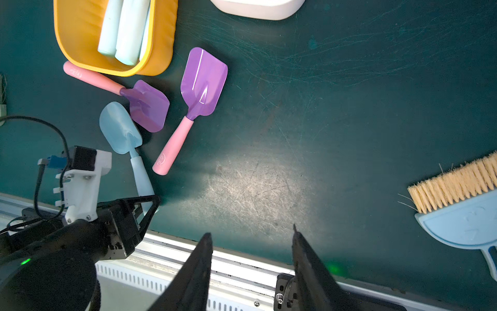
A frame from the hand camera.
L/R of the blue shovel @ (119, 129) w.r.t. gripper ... Left
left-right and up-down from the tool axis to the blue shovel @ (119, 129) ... 24.0cm to the left / 2.8cm down
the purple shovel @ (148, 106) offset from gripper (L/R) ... 17.6cm to the left
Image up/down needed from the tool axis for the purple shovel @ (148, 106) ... Up
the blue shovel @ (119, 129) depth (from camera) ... 32.2cm
